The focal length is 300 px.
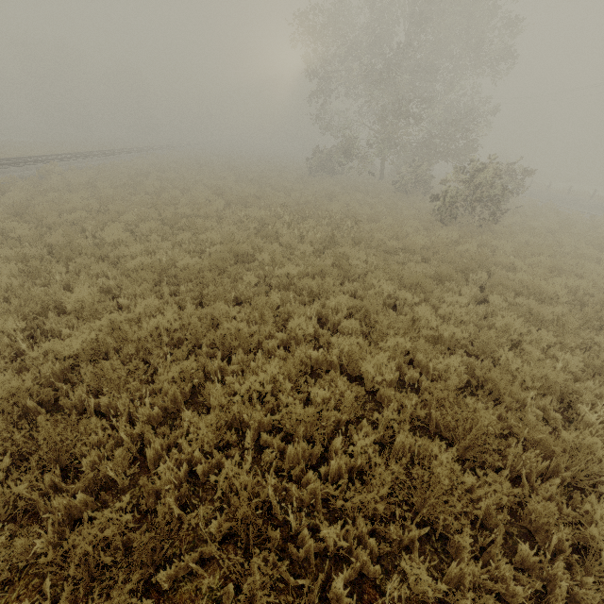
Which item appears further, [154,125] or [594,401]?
[154,125]

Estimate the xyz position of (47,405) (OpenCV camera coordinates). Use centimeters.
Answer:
(-346, 141, 411)

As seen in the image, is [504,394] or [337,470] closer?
[337,470]

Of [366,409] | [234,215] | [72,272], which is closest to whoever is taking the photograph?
[366,409]

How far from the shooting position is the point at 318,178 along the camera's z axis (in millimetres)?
25391

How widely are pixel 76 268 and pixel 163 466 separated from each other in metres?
6.09

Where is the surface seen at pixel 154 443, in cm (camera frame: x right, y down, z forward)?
(-177, 169, 362)

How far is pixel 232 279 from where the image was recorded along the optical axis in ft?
24.8

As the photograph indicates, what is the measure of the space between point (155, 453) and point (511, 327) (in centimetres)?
654

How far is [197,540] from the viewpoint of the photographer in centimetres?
296

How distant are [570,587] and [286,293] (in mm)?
5819

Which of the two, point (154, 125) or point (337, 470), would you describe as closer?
point (337, 470)

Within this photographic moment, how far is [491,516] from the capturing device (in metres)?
3.21

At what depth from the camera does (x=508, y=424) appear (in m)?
4.38

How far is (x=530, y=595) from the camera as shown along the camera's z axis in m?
2.79

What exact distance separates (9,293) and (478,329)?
9.56 m

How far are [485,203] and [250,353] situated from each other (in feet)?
46.7

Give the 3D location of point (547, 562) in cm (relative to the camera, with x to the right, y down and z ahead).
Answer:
(226, 239, 278)

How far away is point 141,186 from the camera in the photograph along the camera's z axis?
51.9 ft

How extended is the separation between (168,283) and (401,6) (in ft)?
86.3

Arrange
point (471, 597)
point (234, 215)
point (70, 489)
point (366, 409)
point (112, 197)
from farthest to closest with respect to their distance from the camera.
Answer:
point (112, 197) > point (234, 215) > point (366, 409) > point (70, 489) > point (471, 597)

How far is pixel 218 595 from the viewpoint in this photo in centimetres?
262

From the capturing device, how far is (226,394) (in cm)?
415
